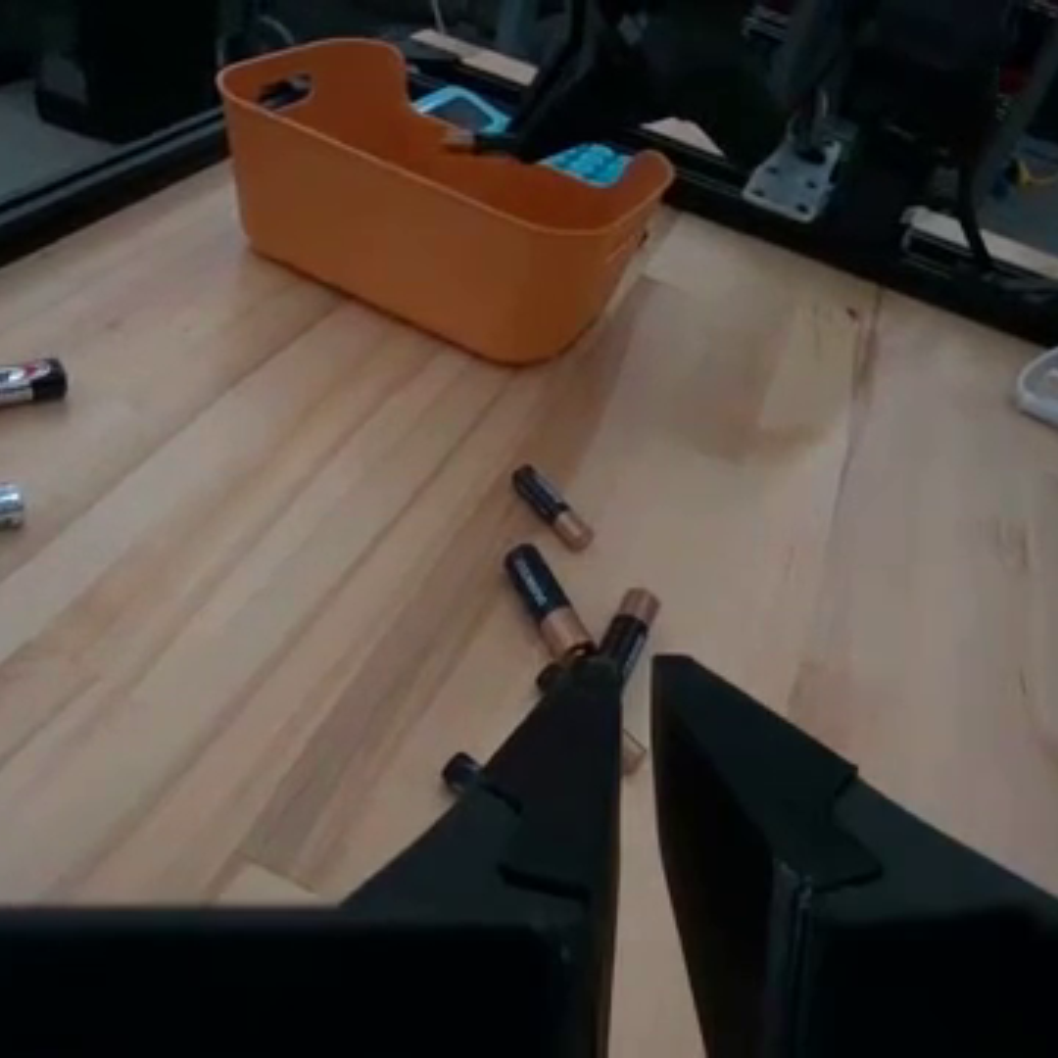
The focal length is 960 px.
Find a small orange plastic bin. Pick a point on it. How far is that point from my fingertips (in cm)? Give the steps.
Where the fingertips would meet: pixel (623, 703), depth ≈ 11.0 cm
Small orange plastic bin: pixel (480, 245), depth ≈ 41.4 cm
Forward = object depth − fingertip depth = 41.4 − 11.0 = 30.4 cm
Right of the fingertips ≈ -3.4 cm
Down from the fingertips ≈ -14.6 cm
Distance = √(forward² + right² + down²) = √(30.4² + (-3.4)² + (-14.6)²) = 33.9 cm
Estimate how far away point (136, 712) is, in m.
0.280
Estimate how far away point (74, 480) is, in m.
0.342
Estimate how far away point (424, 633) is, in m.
0.327
